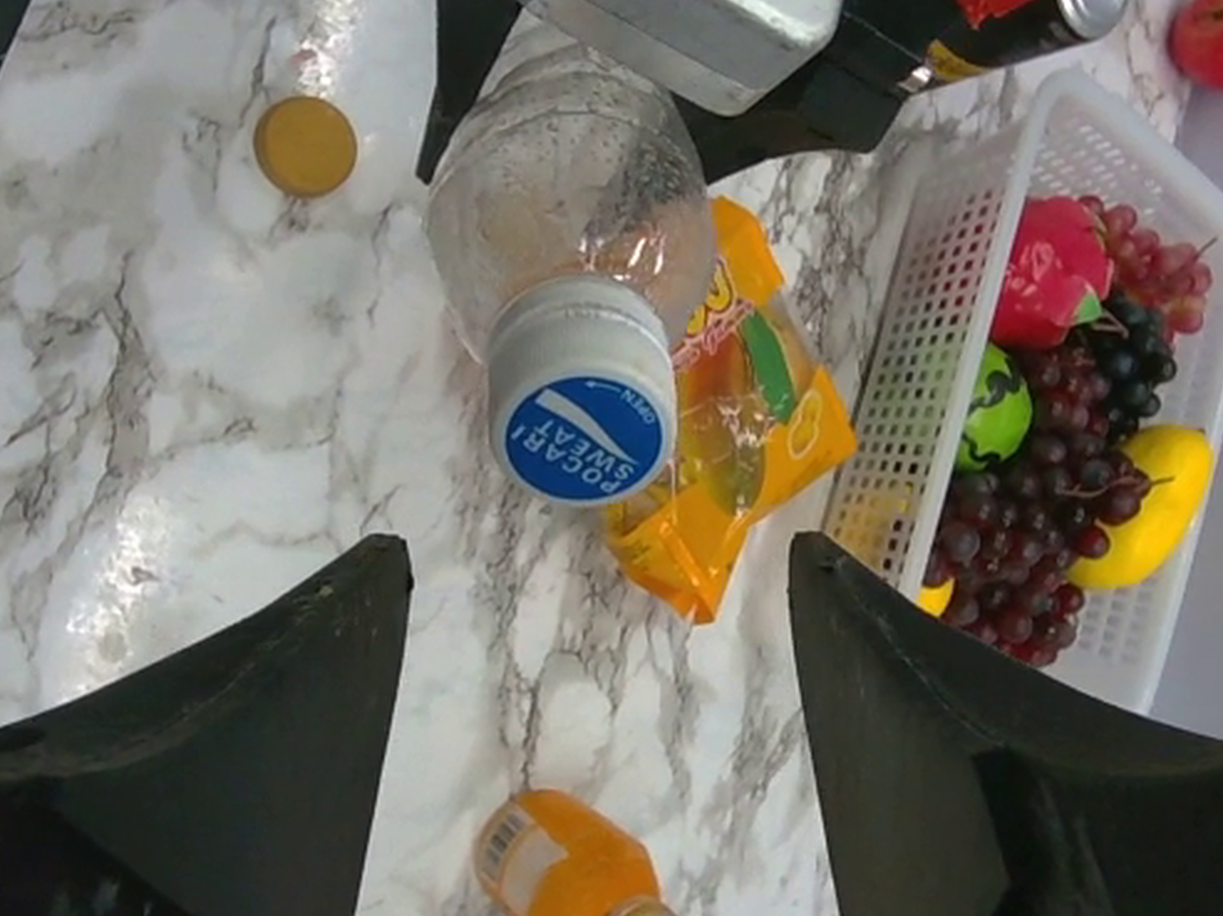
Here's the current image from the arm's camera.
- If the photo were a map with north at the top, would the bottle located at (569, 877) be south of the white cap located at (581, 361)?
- yes
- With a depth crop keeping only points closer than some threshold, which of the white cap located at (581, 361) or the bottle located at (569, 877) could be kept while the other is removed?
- the white cap
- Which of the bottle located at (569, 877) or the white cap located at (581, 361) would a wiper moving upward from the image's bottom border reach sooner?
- the bottle
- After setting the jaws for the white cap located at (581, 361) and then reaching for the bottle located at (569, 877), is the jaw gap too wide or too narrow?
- too narrow
